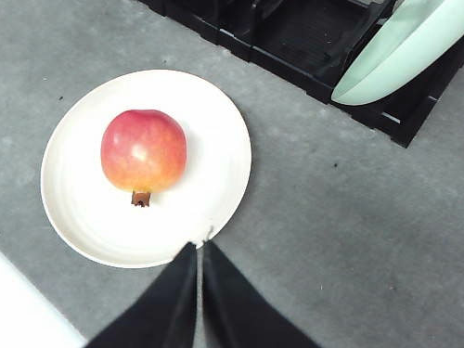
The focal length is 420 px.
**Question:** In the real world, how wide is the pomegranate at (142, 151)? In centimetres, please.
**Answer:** 7.8 cm

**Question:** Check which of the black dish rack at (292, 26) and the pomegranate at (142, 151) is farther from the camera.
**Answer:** the black dish rack

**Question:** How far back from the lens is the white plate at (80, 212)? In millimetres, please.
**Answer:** 399 mm

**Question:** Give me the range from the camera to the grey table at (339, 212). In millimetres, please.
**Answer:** 372 mm

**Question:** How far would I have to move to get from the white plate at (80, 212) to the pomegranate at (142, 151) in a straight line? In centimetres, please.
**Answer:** 9.4 cm

